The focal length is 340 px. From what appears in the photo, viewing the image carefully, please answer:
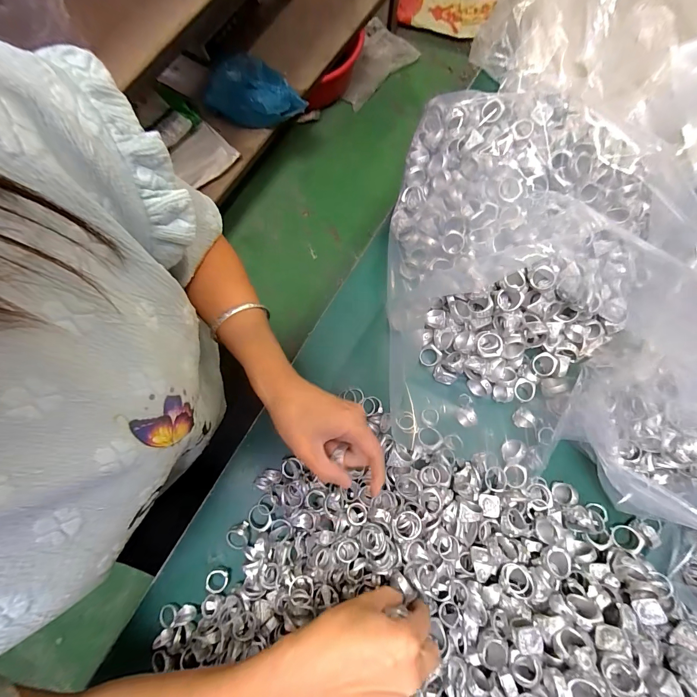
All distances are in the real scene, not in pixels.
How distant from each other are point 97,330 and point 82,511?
0.11 m

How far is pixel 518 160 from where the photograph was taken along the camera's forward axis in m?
0.38

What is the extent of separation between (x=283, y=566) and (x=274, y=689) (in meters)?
0.12

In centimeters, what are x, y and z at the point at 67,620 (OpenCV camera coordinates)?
(-78.1, 75.6, 95.7)

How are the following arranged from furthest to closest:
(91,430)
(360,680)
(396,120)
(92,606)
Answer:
(396,120)
(92,606)
(360,680)
(91,430)

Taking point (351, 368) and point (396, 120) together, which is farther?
point (396, 120)

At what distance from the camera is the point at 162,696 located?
0.808ft

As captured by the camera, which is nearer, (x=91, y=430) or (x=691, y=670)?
(x=91, y=430)

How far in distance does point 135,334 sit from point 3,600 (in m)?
0.16

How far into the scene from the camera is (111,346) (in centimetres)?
20.3

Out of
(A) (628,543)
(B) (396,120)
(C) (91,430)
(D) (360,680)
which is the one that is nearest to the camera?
(C) (91,430)

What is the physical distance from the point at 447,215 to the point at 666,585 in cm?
44.7

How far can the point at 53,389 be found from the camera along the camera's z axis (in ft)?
0.60

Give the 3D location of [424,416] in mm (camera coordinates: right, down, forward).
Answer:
(88, 79, 396)

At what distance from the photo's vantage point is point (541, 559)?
1.104 feet

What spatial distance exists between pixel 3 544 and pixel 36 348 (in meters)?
0.11

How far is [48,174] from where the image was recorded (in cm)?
16.3

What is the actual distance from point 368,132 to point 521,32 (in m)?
0.90

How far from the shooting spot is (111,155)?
7.67 inches

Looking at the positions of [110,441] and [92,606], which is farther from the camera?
[92,606]

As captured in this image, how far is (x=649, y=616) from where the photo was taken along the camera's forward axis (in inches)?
12.36

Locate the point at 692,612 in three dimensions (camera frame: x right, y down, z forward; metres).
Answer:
(0.346, 0.265, 0.346)

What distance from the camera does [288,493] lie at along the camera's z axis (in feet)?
1.19
